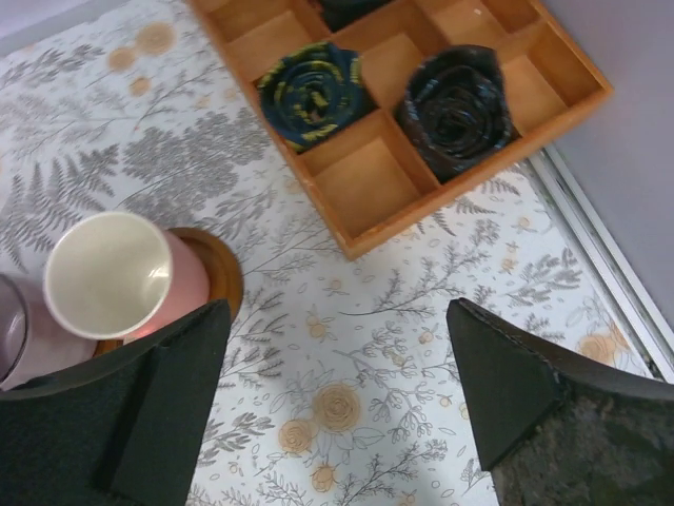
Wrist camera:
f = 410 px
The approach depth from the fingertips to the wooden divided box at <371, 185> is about 21.2 cm.
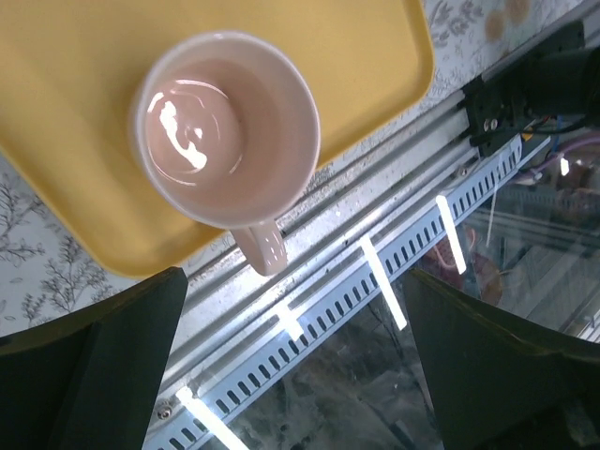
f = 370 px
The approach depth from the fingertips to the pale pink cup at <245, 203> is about 6.1 cm.
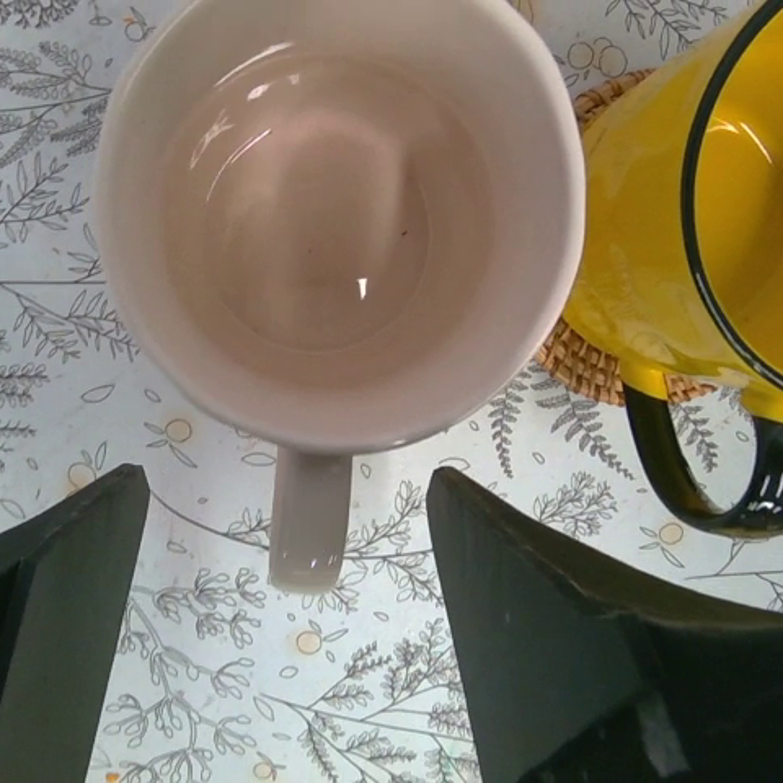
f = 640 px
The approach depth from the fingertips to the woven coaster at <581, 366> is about 6.0 cm.
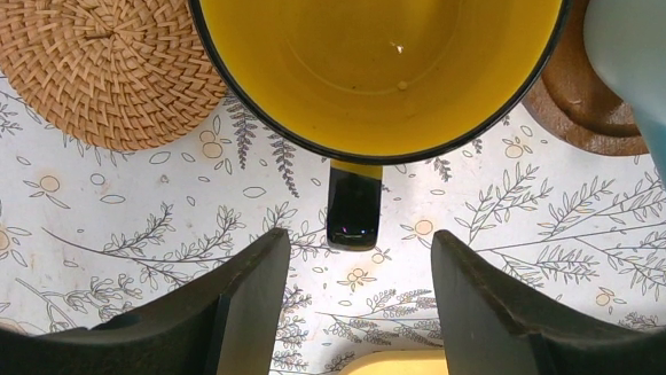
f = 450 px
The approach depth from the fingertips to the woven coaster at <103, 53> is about 7.7 cm.
